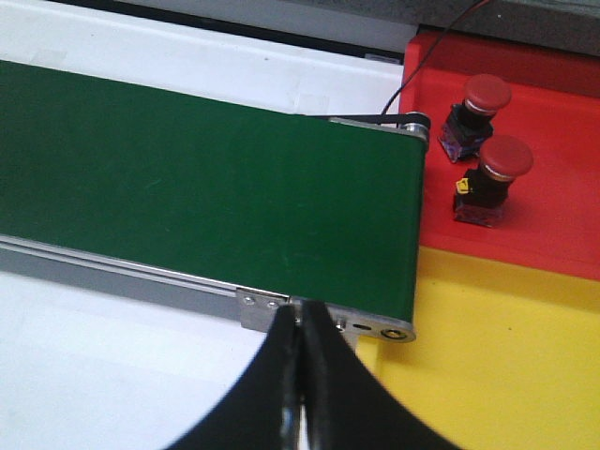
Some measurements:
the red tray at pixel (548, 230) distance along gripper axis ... 10.7 inches
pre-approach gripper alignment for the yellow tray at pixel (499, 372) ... 5.5 inches to the right, 6.0 inches down
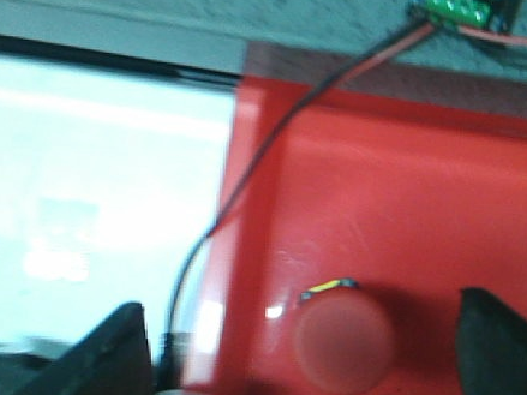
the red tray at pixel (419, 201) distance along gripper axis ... 6.8 inches
